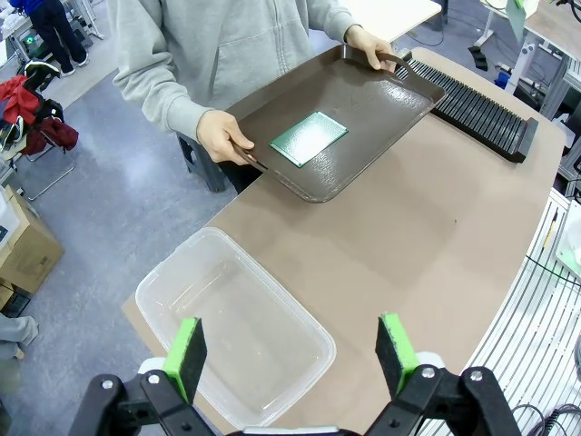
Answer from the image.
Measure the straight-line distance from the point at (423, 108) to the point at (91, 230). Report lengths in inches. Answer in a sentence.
The estimated distance from the point at (91, 230) to the point at (423, 108) is 75 inches.
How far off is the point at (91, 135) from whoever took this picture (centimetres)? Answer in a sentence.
The estimated depth of the point at (91, 135) from the camera is 216 centimetres.
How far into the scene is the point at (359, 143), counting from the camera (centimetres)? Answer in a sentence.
The point at (359, 143) has a depth from the camera of 55 centimetres.
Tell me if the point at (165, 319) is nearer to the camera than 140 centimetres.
yes
